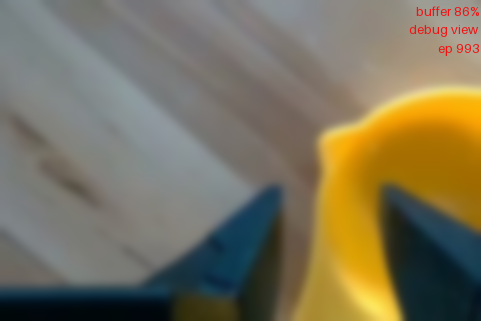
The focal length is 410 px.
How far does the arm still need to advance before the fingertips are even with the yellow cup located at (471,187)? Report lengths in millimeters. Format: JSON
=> {"value_mm": 29}
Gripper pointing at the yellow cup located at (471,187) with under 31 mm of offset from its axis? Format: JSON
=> {"value": false}
